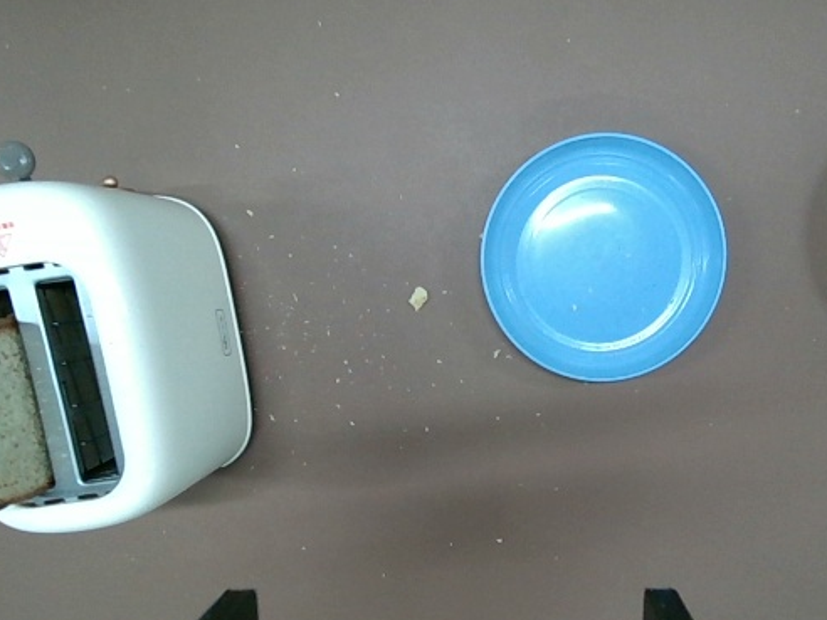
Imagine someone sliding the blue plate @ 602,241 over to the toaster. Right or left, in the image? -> left
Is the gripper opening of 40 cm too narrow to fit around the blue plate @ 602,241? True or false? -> false
